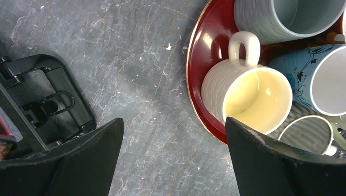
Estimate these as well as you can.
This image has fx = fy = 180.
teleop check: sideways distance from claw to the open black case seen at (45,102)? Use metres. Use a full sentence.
I need to move sideways to line up with the open black case seen at (45,102), and the move is 0.184 m left.
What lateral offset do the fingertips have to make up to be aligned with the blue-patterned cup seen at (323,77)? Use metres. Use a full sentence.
The arm's lateral step to align the jaws with the blue-patterned cup seen at (323,77) is 0.186 m right.
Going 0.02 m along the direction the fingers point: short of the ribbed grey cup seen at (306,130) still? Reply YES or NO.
YES
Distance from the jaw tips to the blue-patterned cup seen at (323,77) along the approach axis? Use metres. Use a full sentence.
Ignoring sideways offset, the blue-patterned cup seen at (323,77) is ahead of the fingertips along the tool axis by 0.076 m.
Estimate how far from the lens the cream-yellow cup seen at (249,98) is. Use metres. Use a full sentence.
Measured from the camera, the cream-yellow cup seen at (249,98) is 0.266 m away.
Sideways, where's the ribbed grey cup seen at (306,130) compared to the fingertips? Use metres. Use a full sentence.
The lateral move that lines the hand up with the ribbed grey cup seen at (306,130) is 0.192 m right.
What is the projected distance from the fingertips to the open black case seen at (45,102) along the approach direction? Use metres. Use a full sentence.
The remaining forward travel before the fingers are even with the open black case seen at (45,102) is 0.076 m.
